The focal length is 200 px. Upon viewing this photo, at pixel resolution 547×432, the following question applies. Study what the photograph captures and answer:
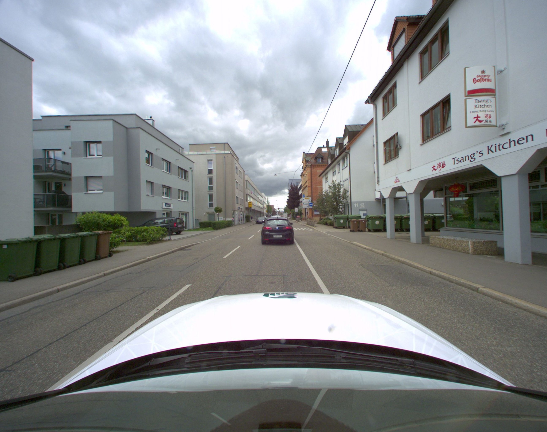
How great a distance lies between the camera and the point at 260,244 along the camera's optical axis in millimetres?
10912

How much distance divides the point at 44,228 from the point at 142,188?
7484 mm

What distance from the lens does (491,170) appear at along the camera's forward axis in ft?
20.2

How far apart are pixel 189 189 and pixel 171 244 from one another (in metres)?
17.8

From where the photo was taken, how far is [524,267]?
5150 mm

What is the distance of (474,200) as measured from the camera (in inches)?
477

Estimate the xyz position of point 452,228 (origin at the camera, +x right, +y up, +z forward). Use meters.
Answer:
(9.32, -0.71, 10.86)

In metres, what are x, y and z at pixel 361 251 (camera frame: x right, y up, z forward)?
(3.52, -1.51, 8.57)

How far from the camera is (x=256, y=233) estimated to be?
1768 cm

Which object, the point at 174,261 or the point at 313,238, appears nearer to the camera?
the point at 174,261

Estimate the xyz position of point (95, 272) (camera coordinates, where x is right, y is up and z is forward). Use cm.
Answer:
(-533, -166, 600)

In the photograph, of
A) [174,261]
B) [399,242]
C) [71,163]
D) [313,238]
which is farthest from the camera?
[71,163]

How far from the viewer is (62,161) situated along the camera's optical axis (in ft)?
55.8

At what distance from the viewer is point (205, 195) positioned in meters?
33.4

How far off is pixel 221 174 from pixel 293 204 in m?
39.2

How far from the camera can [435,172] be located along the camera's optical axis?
8336mm

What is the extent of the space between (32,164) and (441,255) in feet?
59.7

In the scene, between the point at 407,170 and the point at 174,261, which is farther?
the point at 407,170

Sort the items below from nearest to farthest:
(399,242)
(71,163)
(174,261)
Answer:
(174,261) < (399,242) < (71,163)

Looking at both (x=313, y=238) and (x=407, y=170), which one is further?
(x=313, y=238)

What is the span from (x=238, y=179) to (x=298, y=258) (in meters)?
34.6

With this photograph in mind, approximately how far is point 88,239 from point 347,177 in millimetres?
22250

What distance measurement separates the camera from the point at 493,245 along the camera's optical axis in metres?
6.86
